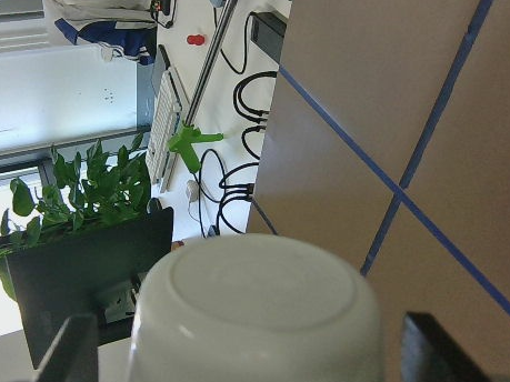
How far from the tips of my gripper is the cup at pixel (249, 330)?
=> 6.1 centimeters
